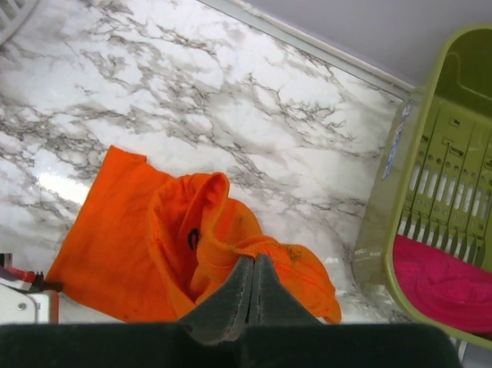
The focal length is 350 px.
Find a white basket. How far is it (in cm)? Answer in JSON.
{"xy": [3, 15], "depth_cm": 47.2}
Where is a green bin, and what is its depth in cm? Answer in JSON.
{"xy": [463, 187], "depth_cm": 56.0}
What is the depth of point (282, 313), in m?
0.09
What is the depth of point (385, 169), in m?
0.49
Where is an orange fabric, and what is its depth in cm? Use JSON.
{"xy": [131, 261], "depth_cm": 48.1}
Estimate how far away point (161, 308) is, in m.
0.48
